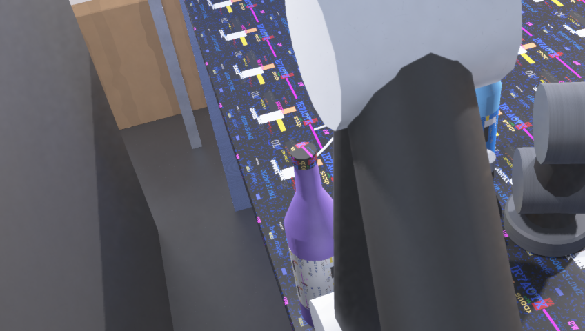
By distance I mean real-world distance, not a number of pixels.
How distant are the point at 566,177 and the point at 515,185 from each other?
130 millimetres

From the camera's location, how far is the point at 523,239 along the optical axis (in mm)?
956

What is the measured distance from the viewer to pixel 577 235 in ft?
3.063

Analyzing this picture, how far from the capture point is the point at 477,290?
322 millimetres

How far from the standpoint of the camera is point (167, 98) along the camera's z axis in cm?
291.5

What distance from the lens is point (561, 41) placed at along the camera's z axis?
137.4cm

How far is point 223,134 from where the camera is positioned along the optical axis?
2.217m

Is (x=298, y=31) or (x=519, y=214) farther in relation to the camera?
(x=519, y=214)

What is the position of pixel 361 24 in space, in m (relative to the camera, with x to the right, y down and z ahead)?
(0.035, -0.071, 0.326)

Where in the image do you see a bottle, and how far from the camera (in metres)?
(310,229), 0.782 metres

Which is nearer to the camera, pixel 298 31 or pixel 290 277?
pixel 298 31

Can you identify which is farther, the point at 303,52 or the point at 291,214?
the point at 291,214

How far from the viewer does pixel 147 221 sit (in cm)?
218.9

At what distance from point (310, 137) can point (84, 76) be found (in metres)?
0.773

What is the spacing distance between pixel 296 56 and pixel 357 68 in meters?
0.090

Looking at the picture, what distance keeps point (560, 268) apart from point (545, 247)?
36 millimetres

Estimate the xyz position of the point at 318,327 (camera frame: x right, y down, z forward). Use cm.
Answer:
(3.0, 18.8, 74.5)

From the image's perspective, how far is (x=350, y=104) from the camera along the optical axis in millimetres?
344
